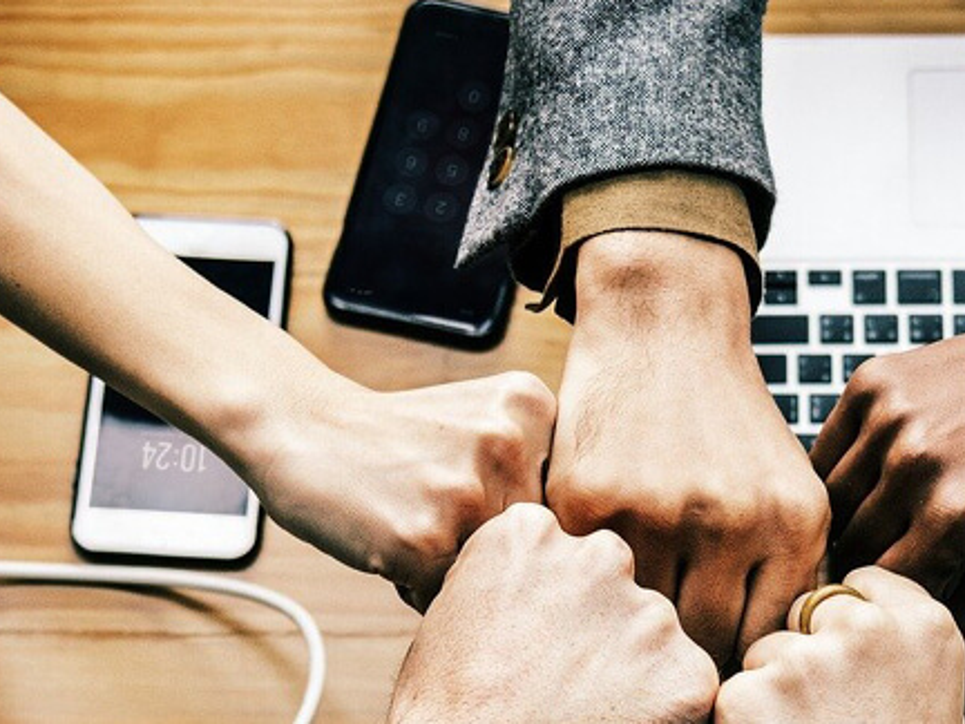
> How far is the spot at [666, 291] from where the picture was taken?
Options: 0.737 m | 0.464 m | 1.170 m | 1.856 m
0.737 m
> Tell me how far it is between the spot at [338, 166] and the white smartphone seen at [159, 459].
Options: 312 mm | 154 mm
154 mm
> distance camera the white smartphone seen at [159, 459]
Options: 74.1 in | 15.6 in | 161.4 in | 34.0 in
34.0 in
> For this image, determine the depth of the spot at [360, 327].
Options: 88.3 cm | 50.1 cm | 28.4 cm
88.3 cm
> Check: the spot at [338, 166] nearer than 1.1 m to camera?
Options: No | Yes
Yes
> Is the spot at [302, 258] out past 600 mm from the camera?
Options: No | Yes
Yes
